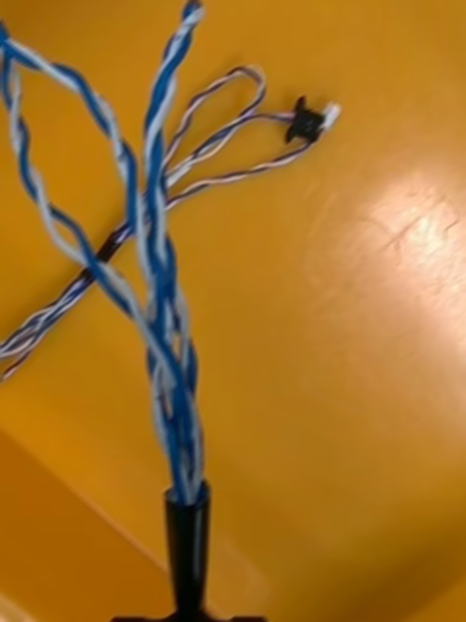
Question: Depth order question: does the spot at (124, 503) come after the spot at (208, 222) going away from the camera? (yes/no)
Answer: Yes

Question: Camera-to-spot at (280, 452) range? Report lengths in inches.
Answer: 11.7 inches

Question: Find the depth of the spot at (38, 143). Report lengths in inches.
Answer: 9.3 inches

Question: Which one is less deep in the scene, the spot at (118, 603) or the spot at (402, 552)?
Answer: The spot at (118, 603)

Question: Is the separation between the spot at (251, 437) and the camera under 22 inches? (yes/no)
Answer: Yes

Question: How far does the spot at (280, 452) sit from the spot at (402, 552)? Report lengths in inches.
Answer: 3.0 inches

